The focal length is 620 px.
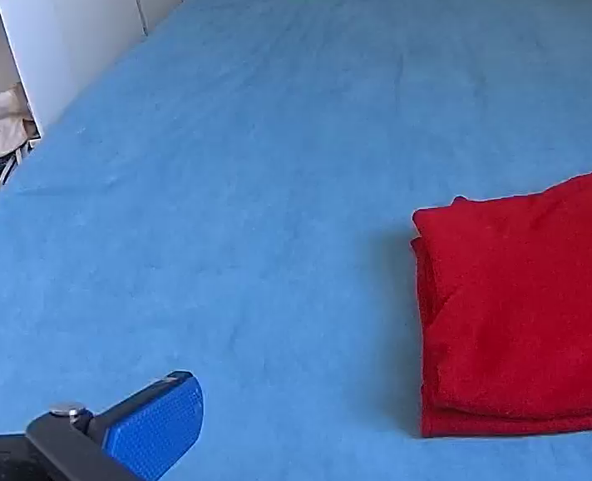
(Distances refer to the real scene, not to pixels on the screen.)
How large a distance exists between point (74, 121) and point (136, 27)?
817mm

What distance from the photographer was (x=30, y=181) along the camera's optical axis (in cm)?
81.4

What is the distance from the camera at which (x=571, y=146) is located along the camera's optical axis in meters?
0.634

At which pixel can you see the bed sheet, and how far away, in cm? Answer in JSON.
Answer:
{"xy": [259, 175], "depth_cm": 70.8}

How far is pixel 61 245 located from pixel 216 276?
0.218m

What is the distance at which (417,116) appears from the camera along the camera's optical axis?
0.760 metres

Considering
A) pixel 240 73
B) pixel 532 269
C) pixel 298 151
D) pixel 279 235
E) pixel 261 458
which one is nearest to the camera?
pixel 261 458

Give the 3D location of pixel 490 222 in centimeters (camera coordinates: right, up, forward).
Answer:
(17.1, 1.6, 52.3)

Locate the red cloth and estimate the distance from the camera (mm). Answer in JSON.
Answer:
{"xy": [565, 308], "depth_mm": 419}

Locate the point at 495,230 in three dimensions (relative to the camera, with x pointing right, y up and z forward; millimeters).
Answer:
(171, 9, 511)

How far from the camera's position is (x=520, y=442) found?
0.358m

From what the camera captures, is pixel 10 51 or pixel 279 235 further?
pixel 10 51

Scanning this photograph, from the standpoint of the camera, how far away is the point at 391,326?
0.471 metres

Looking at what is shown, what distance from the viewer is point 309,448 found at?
0.393 metres

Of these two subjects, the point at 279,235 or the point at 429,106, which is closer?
the point at 279,235

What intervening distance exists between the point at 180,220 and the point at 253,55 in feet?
1.717

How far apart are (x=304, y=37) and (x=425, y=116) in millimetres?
452

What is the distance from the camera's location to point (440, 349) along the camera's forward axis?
1.366 feet

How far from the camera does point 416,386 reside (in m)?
0.416
